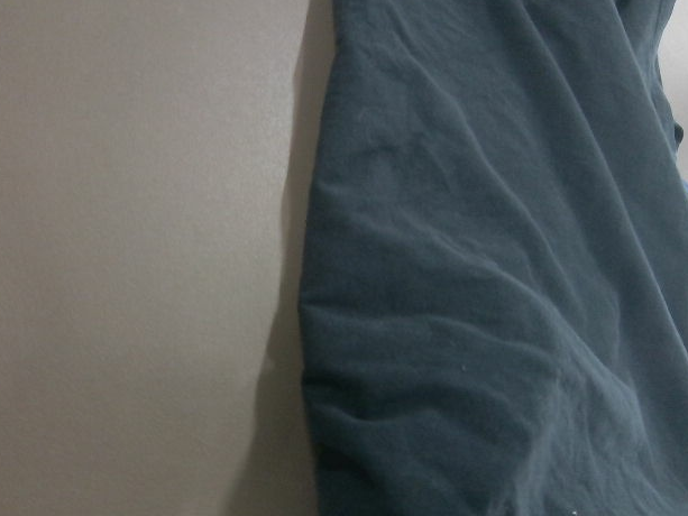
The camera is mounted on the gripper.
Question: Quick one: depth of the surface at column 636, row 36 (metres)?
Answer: Approx. 0.388 metres.

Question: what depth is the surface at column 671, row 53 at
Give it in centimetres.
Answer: Approx. 51.1 centimetres.

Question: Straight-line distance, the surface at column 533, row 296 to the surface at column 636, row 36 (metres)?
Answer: Approx. 0.280 metres.

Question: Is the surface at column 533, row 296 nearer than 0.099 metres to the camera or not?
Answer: No.

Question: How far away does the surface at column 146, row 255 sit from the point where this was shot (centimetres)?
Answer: Approx. 15.9 centimetres.

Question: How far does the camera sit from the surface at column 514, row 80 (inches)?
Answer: Approx. 11.2 inches.

